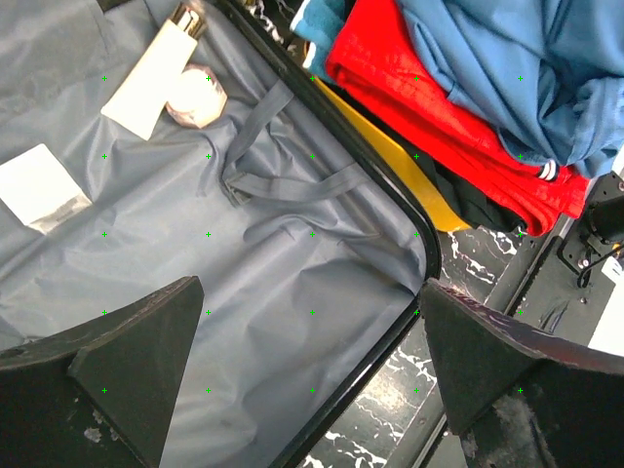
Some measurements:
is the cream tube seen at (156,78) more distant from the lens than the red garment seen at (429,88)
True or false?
True
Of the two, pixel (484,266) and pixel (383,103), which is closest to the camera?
pixel (383,103)
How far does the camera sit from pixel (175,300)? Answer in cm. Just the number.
12.3
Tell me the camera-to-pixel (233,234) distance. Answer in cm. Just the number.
43.1
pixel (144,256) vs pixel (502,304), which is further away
pixel (502,304)
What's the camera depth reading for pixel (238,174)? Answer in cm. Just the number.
42.8
